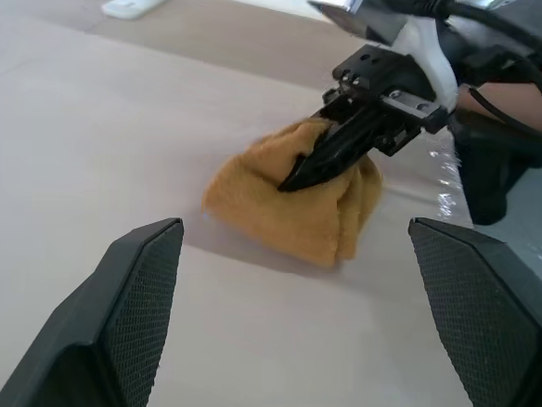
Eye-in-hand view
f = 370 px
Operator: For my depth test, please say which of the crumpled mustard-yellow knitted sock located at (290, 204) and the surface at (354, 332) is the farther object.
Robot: the crumpled mustard-yellow knitted sock located at (290, 204)
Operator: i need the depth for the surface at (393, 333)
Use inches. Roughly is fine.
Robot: Roughly 7 in from the viewpoint.
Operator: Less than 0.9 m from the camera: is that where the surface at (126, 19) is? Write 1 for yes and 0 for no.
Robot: 1
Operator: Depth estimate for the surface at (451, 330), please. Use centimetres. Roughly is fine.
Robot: It's about 8 cm away.
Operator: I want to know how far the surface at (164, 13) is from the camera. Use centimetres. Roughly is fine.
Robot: It's 44 cm away.
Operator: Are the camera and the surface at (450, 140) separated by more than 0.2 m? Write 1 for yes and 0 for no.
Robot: 1
